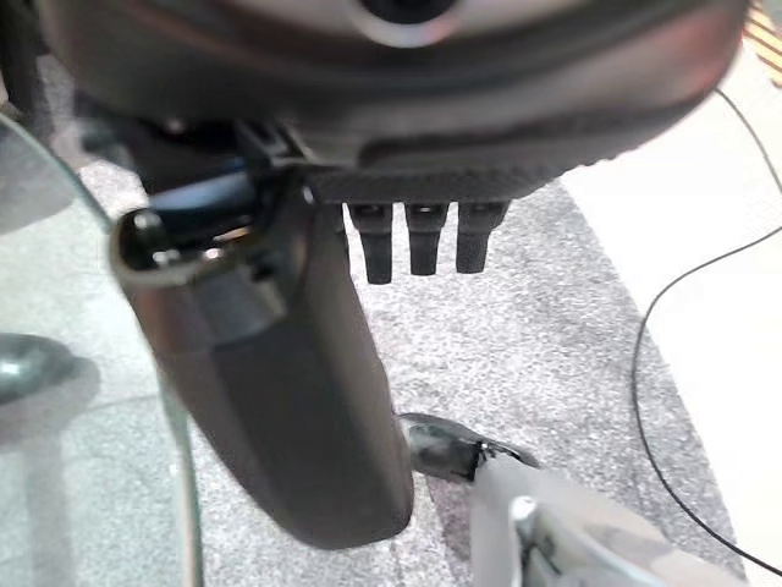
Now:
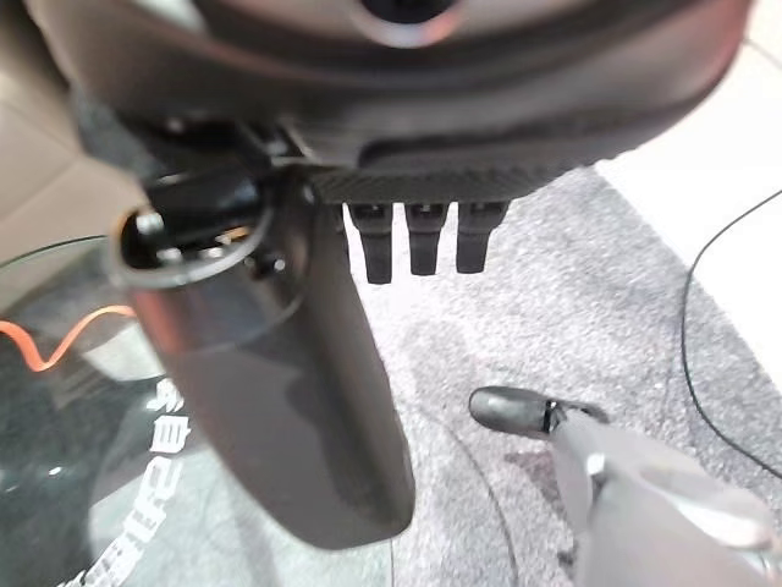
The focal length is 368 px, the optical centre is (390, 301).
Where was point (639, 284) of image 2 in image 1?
[590, 321]
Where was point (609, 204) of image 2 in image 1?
[573, 229]
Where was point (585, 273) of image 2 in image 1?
[538, 299]
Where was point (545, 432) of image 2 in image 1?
[468, 476]
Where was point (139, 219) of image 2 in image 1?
on the gripper
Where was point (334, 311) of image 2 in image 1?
on the gripper
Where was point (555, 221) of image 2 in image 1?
[515, 235]
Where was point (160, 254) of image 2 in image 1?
on the gripper
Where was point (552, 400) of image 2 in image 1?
[483, 440]
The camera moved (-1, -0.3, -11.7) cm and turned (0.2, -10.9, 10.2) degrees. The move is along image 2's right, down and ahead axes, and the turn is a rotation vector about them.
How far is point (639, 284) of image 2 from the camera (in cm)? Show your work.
Match in image 1: (590, 321)
Lens distortion: small
With the camera's turn undone = (590, 321) rotated by (-0.2, 10.9, -10.2) degrees = (693, 278)
Disparity in x = 693 - 639 = 54 px
Pixels from centre = 693 - 390 = 303 px
Depth = (focal length * move right - pixels from centre * move ahead) / disparity = (368 * (-1) - 303 * (-11.7)) / 54 = (-368 - (-3545.1)) / 54 = 3177.1 / 54 = 58.8 cm
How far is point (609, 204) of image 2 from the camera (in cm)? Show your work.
Match in image 1: (573, 229)
Lens distortion: small
With the camera's turn undone = (573, 229) rotated by (-0.2, 10.9, -10.2) degrees = (652, 180)
Disparity in x = 652 - 609 = 43 px
Pixels from centre = 652 - 390 = 262 px
Depth = (focal length * move right - pixels from centre * move ahead) / disparity = (368 * (-1) - 262 * (-11.7)) / 43 = (-368 - (-3065.4)) / 43 = 2697.4 / 43 = 62.7 cm
